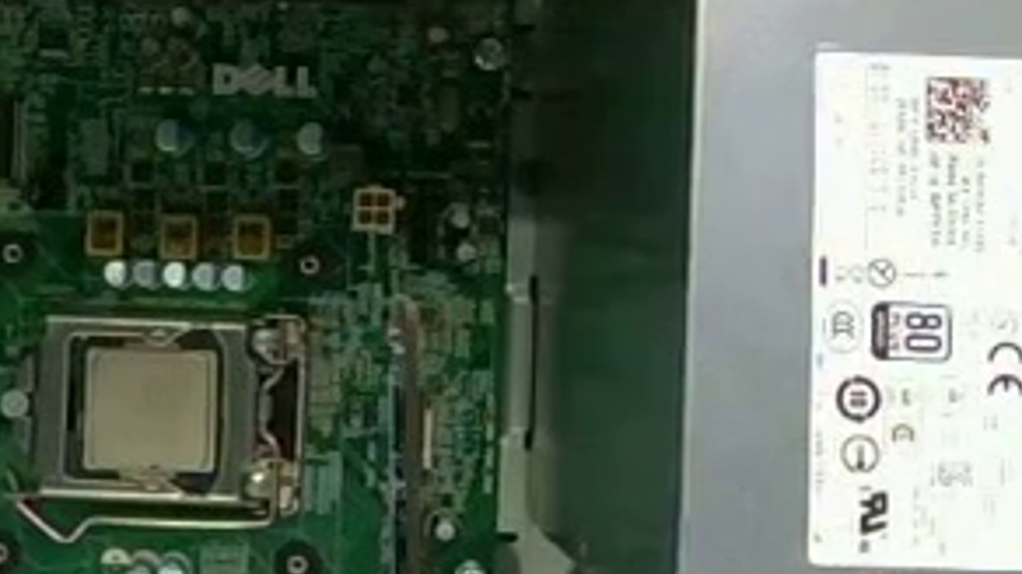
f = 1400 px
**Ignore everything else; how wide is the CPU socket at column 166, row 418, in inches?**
Width-wise, the CPU socket at column 166, row 418 comes in at 2.6 inches.

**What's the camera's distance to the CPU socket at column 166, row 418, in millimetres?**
In camera coordinates, the CPU socket at column 166, row 418 has a depth of 344 millimetres.

